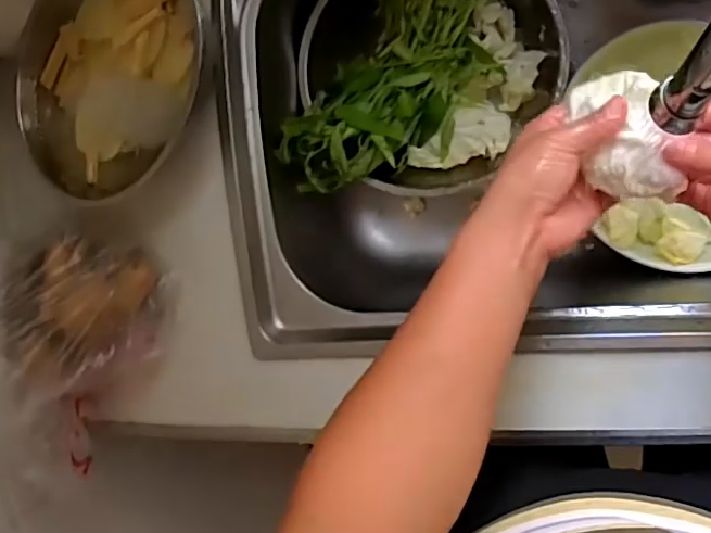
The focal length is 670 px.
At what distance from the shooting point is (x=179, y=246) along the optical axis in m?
0.642

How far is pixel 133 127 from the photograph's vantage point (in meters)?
0.606

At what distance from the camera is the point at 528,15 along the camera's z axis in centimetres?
62.4

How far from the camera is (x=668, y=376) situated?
1.603ft

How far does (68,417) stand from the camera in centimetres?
59.7

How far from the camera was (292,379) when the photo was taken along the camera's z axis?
0.643 meters

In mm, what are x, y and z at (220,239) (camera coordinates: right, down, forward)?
(-128, -27, 621)

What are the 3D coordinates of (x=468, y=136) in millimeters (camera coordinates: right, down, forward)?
(105, -127, 632)

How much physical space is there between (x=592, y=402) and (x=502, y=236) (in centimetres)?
19.1

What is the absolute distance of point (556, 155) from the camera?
400mm

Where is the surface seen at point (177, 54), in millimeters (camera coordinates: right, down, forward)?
(-167, -193, 568)

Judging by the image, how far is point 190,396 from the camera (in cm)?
67.4

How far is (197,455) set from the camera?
0.949 metres
